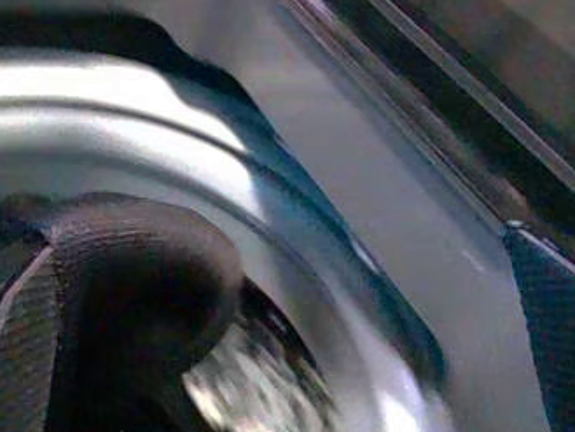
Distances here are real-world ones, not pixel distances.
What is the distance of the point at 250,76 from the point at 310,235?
0.116 m

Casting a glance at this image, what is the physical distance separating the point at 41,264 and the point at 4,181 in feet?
1.305

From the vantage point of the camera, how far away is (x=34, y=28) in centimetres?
42.5

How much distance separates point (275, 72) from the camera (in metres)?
0.419

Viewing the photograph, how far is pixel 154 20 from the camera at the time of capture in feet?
1.491

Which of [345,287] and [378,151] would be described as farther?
[345,287]

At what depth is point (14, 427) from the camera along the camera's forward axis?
83mm

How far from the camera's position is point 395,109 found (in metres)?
0.353

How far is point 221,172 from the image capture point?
486 mm

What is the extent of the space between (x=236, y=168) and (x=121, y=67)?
104 millimetres

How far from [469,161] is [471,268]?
0.047 m

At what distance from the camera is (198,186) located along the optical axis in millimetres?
489

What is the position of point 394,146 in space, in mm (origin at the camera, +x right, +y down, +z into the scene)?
(52, -35, 354)

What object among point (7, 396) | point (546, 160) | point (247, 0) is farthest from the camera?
point (247, 0)

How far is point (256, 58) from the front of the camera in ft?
1.403

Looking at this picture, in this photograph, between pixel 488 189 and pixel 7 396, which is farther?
pixel 488 189

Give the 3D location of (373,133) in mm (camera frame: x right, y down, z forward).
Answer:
(43, -42, 365)
